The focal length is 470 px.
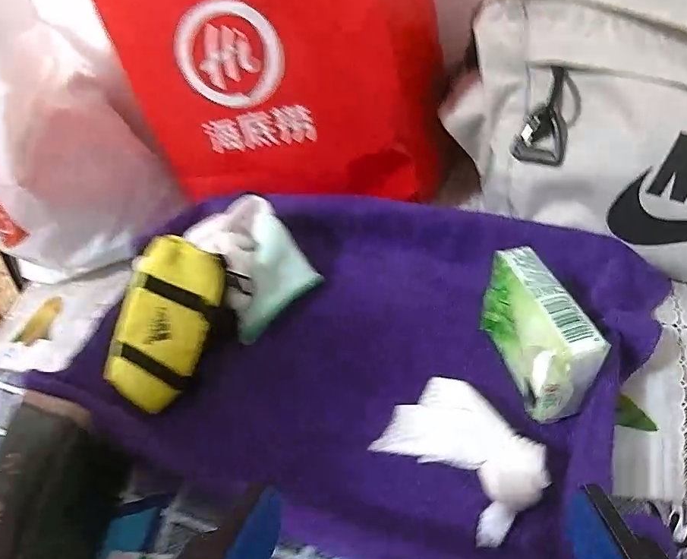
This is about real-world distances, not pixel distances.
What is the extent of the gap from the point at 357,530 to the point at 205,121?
0.31m

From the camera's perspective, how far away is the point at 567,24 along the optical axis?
22.6cm

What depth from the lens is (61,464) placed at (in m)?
0.21

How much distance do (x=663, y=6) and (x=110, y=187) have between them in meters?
0.44

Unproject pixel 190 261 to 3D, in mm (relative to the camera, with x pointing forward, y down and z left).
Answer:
(286, -14, 97)

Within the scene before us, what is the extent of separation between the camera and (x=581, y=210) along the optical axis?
252 millimetres

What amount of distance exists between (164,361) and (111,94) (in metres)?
0.34

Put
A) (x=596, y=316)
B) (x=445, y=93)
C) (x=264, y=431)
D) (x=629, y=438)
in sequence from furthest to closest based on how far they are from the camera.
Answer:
(x=445, y=93), (x=264, y=431), (x=596, y=316), (x=629, y=438)

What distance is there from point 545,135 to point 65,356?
41.5 cm

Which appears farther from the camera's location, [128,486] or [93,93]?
[93,93]

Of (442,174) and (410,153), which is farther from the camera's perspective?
(442,174)

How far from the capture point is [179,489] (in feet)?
0.78

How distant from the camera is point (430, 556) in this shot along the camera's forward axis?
158 mm

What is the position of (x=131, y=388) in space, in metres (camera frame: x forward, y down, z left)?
(0.275, 0.063, 0.139)

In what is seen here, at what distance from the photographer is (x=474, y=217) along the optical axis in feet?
0.94

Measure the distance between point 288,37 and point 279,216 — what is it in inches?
5.38

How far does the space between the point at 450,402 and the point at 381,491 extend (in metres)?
0.06

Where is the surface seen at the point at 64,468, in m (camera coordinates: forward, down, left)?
(0.212, 0.094, 0.160)

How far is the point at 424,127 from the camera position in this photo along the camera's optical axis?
12.79 inches

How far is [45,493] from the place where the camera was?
0.650 feet

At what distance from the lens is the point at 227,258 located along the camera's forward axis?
0.29m

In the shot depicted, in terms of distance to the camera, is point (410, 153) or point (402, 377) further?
point (410, 153)

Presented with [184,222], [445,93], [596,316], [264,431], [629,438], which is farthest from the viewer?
[184,222]
